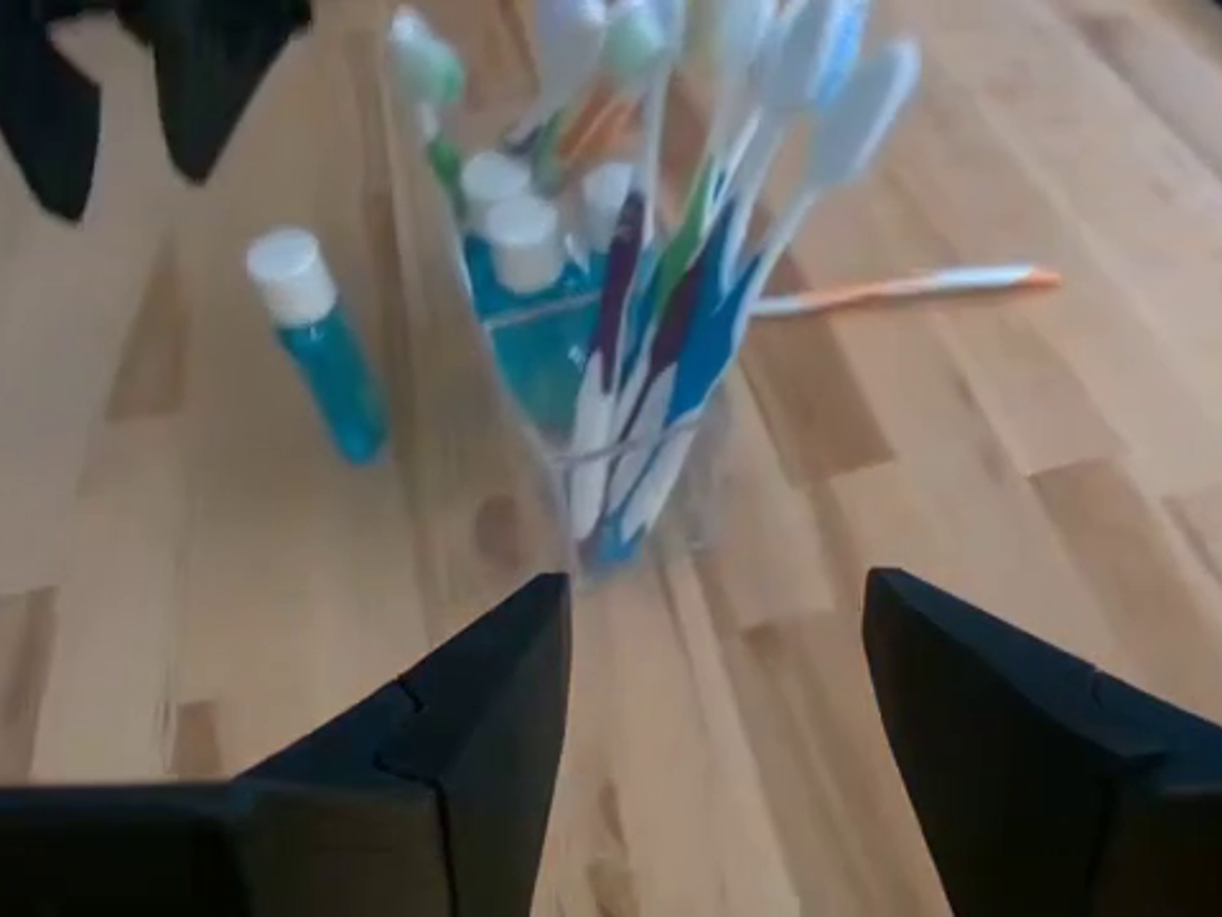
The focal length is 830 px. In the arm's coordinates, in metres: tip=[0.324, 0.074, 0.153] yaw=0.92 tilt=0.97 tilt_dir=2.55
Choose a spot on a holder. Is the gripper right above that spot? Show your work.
Holder: at (622, 444)
Where the gripper would land: (733, 838)
Error right in the picture ≈ -0.028 m
Error up in the picture ≈ 0.095 m
Picture right, in the arm's axes = (cos(yaw), sin(yaw)) = (cos(0.92), sin(0.92)) = (0.606, 0.796)
Picture up, in the arm's axes = (-sin(yaw), cos(yaw)) = (-0.796, 0.606)
Move = error right × picture right + error up × picture up = -0.028 × (0.606, 0.796) + 0.095 × (-0.796, 0.606) = (-0.093, 0.035) m
New position = tip + move = (0.324, 0.074) + (-0.093, 0.035) = (0.231, 0.109) m
Distance to move = √((-0.093)² + 0.035²) = 0.099 m
Lined up (within 0.02 m)? 0.099 ≥ 0.02, so no
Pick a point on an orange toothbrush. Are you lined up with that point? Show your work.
Orange toothbrush: at (892, 289)
Where the gripper would land: (733, 838)
Error right in the picture ≈ 0.081 m
Error up in the picture ≈ 0.221 m
Picture right, in the arm's axes = (cos(yaw), sin(yaw)) = (cos(0.92), sin(0.92)) = (0.606, 0.796)
Picture up, in the arm's axes = (-sin(yaw), cos(yaw)) = (-0.796, 0.606)
Move = error right × picture right + error up × picture up = 0.081 × (0.606, 0.796) + 0.221 × (-0.796, 0.606) = (-0.127, 0.198) m
New position = tip + move = (0.324, 0.074) + (-0.127, 0.198) = (0.197, 0.272) m
Distance to move = √((-0.127)² + 0.198²) = 0.235 m
Lined up (within 0.02 m)? 0.235 ≥ 0.02, so no
